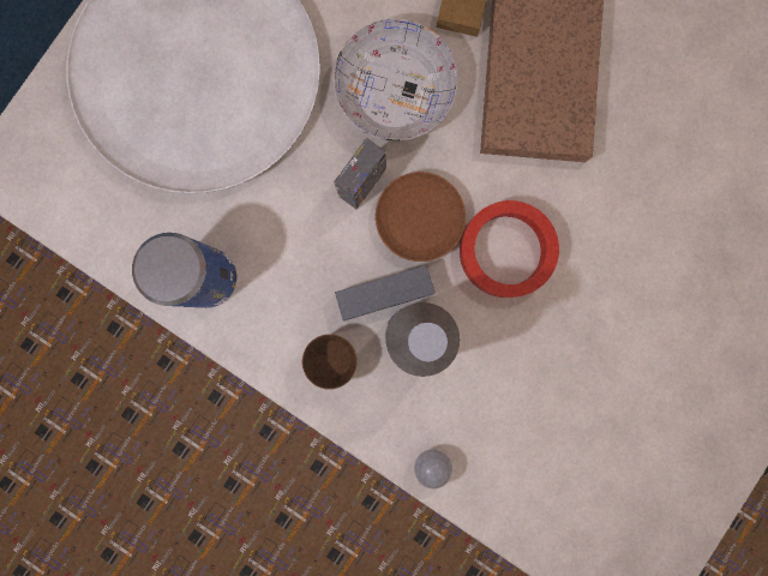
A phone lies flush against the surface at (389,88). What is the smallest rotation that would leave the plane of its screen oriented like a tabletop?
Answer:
Approx. 0 degrees.
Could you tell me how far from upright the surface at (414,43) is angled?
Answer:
Approx. 44 degrees.
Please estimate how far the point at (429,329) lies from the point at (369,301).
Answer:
Approx. 6.6 inches.
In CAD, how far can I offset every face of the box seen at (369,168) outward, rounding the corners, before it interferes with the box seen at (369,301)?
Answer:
Approx. 3.2 inches.
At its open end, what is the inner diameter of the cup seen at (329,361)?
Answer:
Approx. 2.1 inches.
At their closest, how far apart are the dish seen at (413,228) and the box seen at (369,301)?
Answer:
Approx. 0.2 inches.
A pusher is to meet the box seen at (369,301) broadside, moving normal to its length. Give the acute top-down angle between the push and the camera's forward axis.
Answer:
Approx. 17 degrees.
